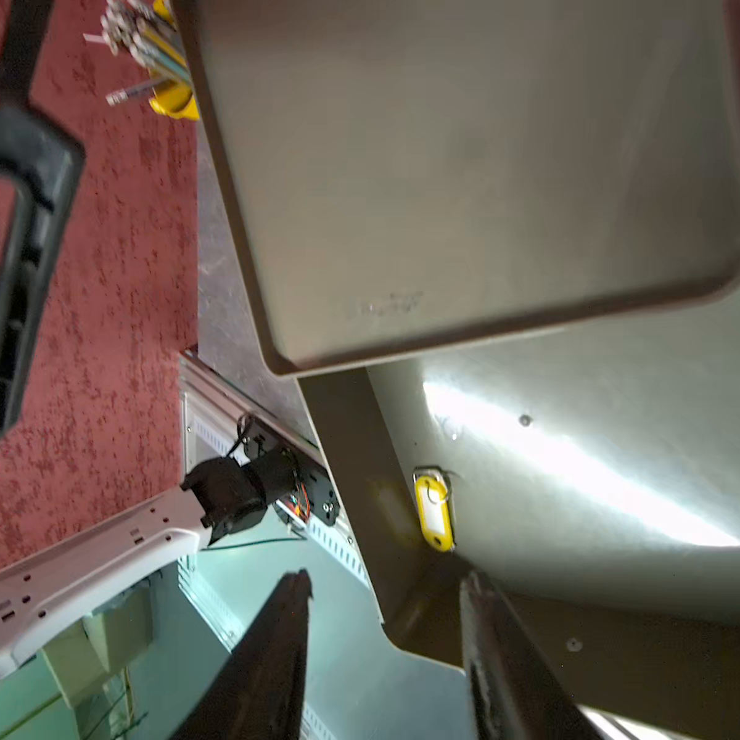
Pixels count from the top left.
Check whether the yellow tag at pixel (433, 494) lies right of the TCP. yes
Along the line the hand is pointing, how far ahead of the fingertips does the yellow tag at pixel (433, 494) lie in inches? Number only. 5.3
